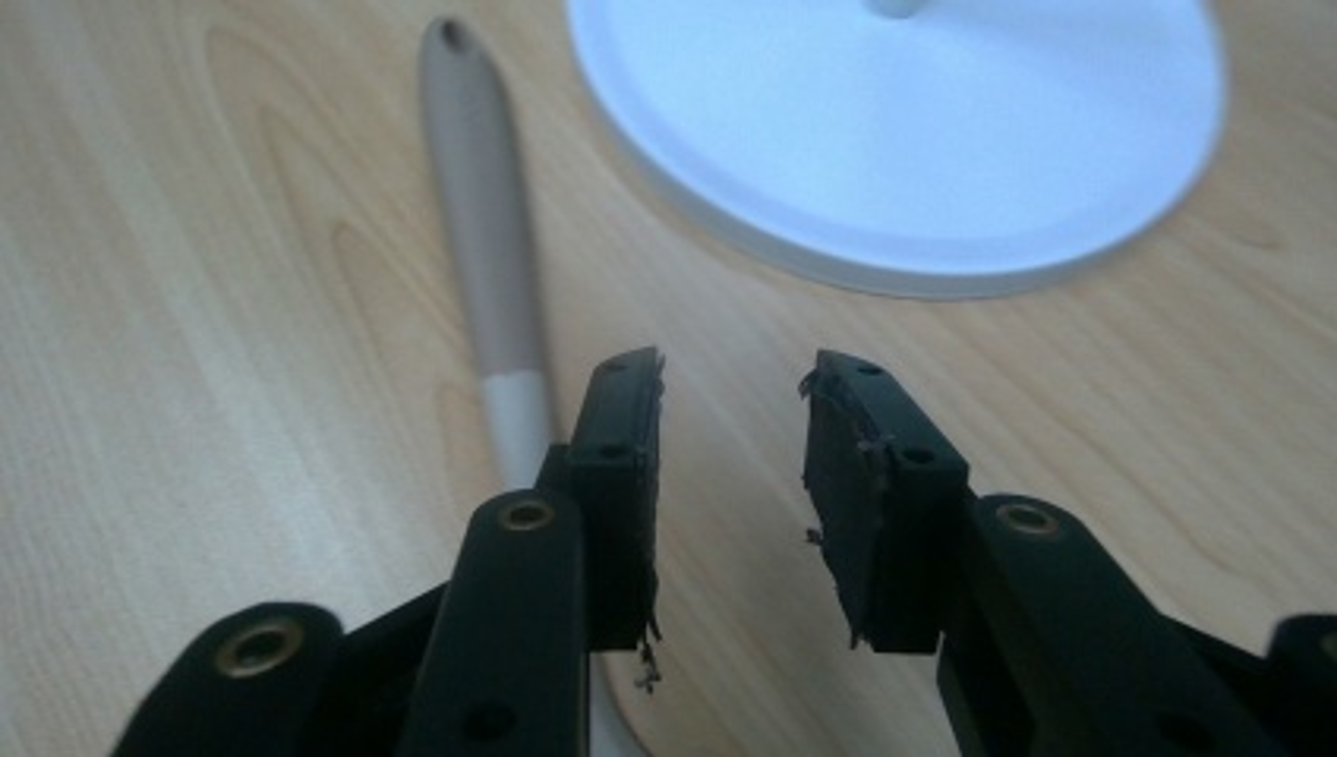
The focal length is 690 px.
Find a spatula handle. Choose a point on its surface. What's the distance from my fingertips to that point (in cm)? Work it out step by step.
Where the fingertips would meet: pixel (721, 418), depth ≈ 11.2 cm
Spatula handle: pixel (474, 203), depth ≈ 18.6 cm
Forward = object depth - fingertip depth = 18.6 - 11.2 = 7.4 cm
Right of the fingertips ≈ -6.1 cm
Down from the fingertips ≈ -5.4 cm
Total distance = sqrt(forward^2 + right^2 + down^2) = sqrt(7.4^2 + (-6.1)^2 + (-5.4)^2) = 11.0 cm
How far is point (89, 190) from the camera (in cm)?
18.8
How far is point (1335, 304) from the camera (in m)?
0.195
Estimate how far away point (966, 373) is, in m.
0.180
